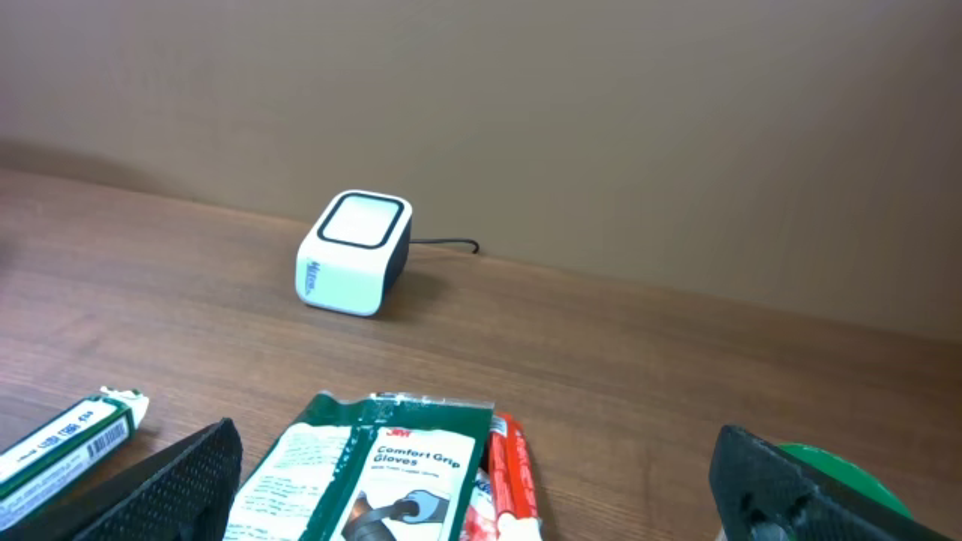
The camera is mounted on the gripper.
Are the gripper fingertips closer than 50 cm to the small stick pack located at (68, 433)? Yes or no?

yes

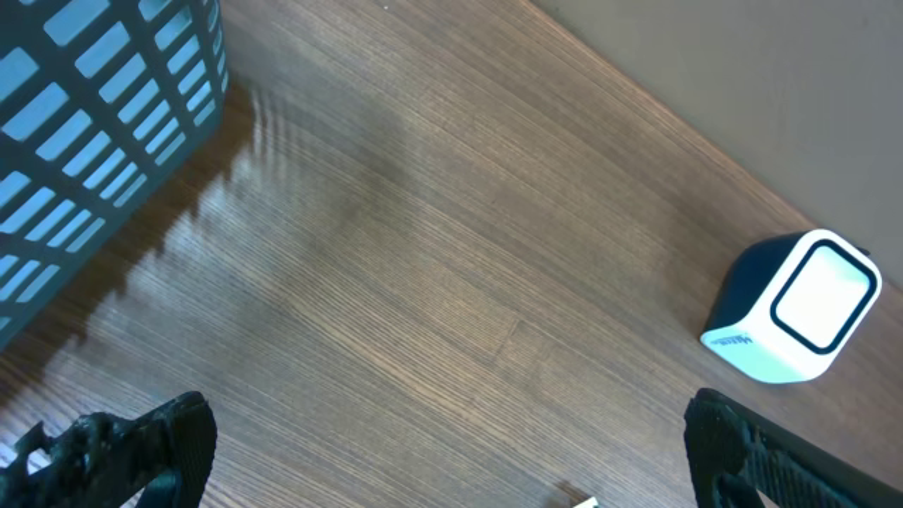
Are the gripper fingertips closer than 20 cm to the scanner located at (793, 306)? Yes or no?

no

